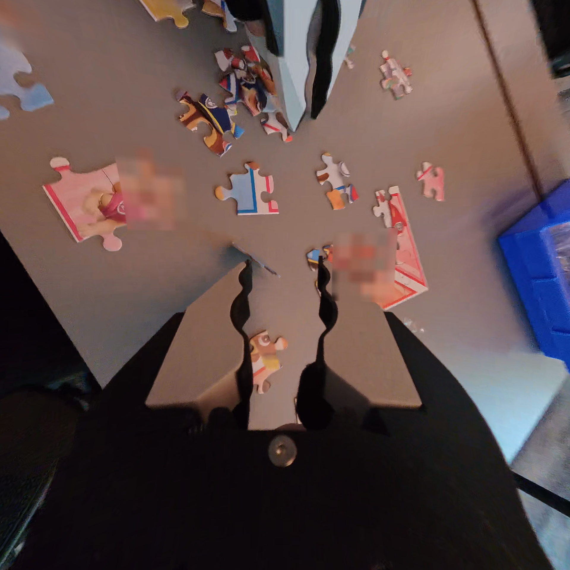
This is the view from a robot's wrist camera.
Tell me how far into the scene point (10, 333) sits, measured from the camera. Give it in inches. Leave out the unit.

9.4

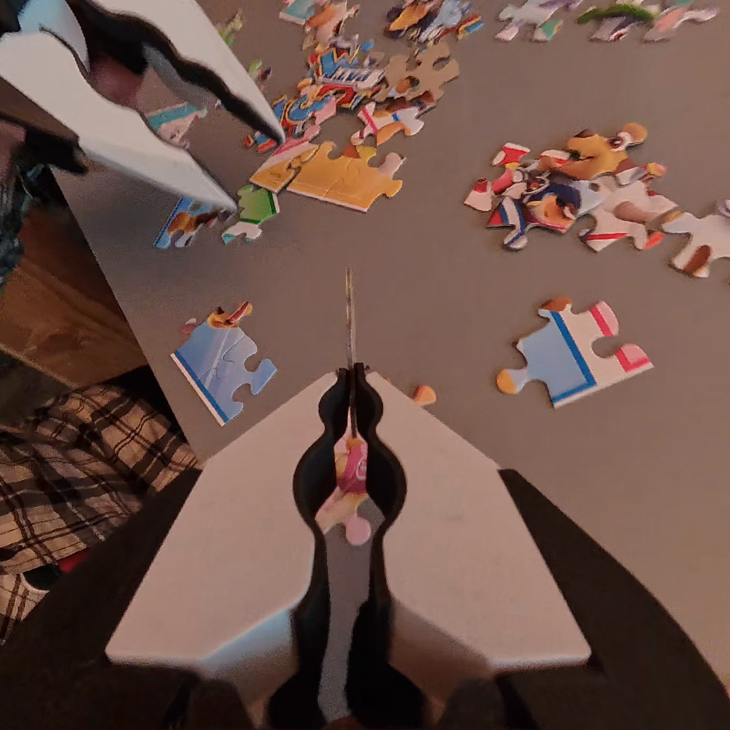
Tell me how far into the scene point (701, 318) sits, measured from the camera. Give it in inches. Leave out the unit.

7.3

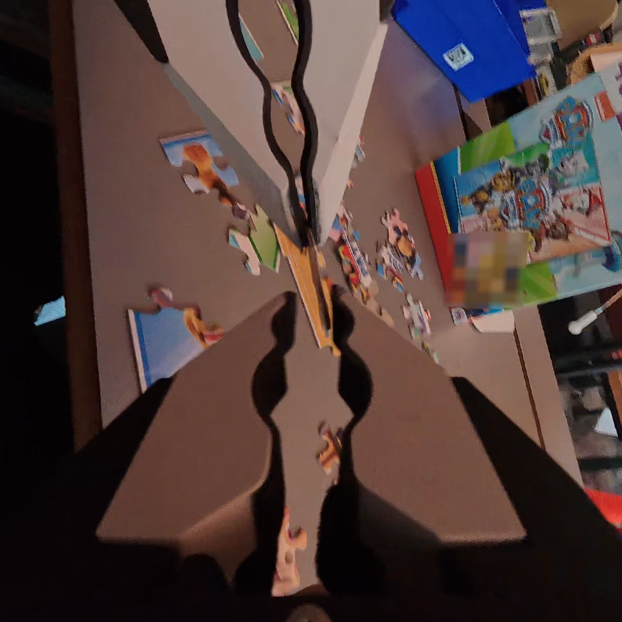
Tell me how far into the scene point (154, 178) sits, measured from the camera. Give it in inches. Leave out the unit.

8.9

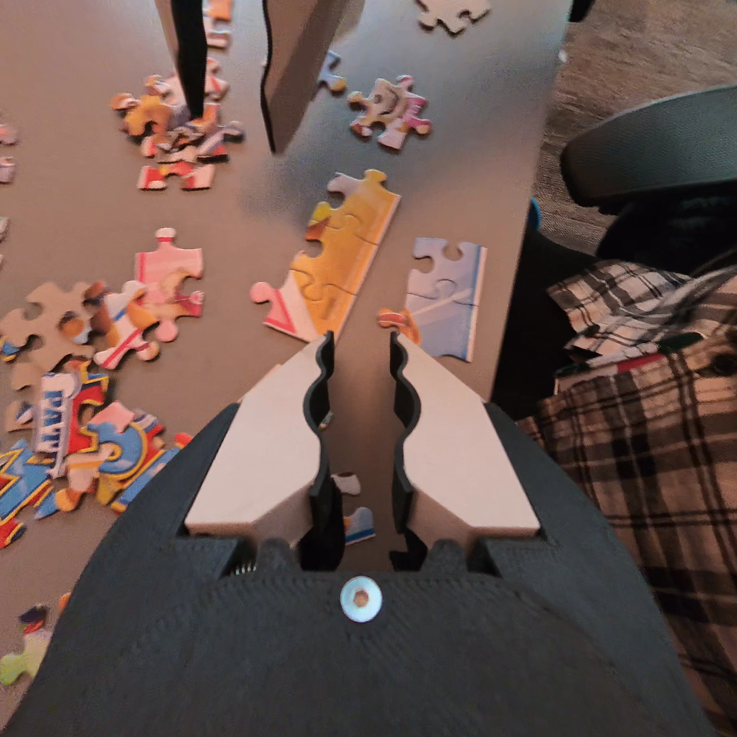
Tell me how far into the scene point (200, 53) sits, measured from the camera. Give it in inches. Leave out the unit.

5.4

